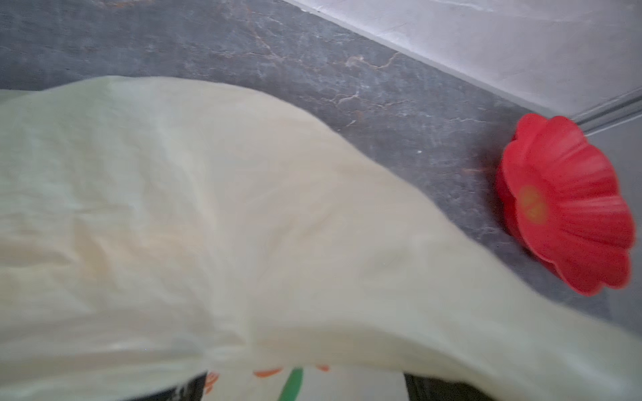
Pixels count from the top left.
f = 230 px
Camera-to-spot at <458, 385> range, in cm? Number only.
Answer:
6.0
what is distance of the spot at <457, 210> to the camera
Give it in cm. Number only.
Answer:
33.3
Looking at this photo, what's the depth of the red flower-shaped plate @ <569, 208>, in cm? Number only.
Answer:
38.4
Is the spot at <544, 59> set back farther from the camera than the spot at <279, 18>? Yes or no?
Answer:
yes
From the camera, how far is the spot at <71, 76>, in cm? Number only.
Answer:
24.2
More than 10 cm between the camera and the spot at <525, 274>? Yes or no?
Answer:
yes
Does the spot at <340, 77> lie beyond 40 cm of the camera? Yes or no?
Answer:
no
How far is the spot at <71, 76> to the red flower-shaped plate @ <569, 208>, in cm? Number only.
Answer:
73.1
